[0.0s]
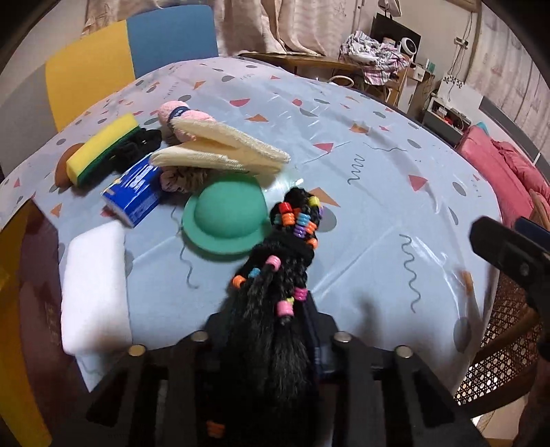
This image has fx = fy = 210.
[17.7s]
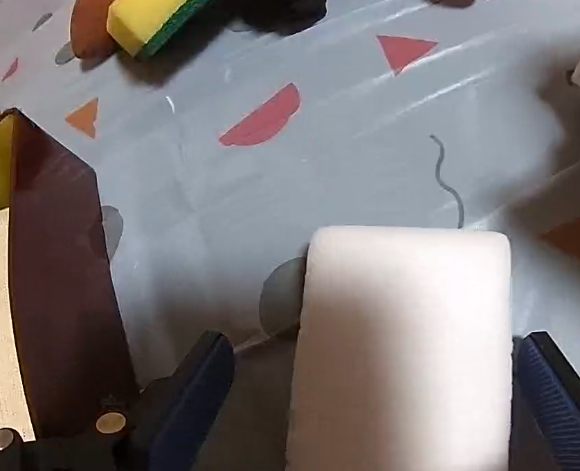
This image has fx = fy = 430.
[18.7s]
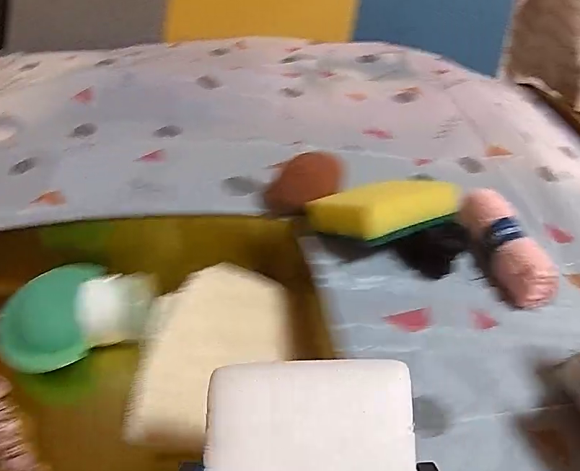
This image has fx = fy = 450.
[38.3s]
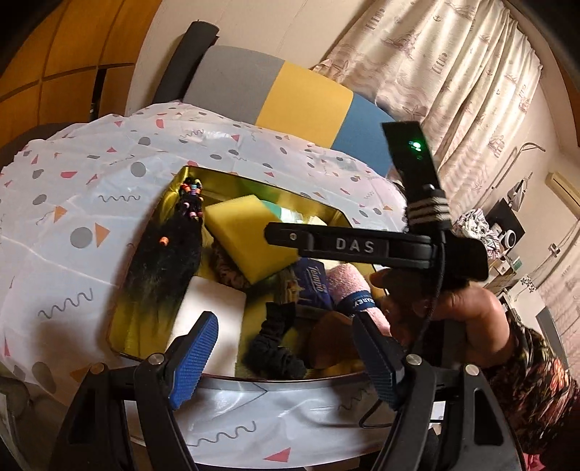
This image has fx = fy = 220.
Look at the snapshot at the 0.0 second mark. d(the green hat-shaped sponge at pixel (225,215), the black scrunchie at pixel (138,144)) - 6.6 in
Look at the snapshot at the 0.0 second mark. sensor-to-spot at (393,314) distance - 4.9 in
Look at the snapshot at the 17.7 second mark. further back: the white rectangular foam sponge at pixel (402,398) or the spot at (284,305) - the spot at (284,305)
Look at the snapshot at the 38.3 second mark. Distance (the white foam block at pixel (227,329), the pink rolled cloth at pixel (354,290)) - 6.1 in
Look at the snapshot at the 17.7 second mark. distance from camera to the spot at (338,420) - 4.0 in
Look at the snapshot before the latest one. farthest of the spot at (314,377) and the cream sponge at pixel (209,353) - the cream sponge at pixel (209,353)
